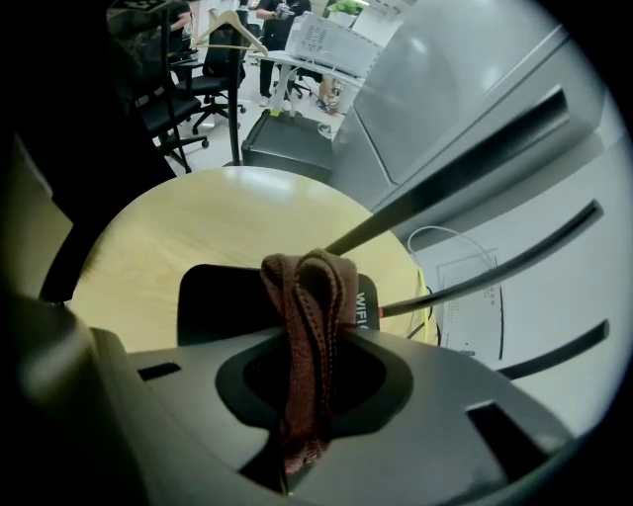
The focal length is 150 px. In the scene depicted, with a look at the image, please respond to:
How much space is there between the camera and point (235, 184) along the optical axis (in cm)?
17.9

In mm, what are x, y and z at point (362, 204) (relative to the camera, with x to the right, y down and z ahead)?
(153, -150, 480)

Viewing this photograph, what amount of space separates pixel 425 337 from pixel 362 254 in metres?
0.17

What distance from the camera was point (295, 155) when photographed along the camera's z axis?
0.55 meters

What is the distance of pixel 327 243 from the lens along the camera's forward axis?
0.20 m

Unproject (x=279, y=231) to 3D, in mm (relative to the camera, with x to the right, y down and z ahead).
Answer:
(-47, -21, 181)

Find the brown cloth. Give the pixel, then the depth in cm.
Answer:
[309,292], 9.3 cm

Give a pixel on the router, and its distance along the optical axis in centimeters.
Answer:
(223, 302), 11.1 centimeters

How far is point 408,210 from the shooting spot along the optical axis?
0.08 m

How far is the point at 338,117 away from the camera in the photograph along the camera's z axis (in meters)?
1.86

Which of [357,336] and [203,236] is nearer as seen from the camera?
[357,336]

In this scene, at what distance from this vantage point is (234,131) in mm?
643

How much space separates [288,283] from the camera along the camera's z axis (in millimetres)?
93

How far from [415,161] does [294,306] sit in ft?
1.30

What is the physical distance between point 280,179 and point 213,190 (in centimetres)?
9.5

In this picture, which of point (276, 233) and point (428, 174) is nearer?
point (276, 233)

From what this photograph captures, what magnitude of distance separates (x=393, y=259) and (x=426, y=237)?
27.42 inches

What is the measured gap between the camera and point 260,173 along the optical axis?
0.647 ft

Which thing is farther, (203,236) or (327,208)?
(327,208)
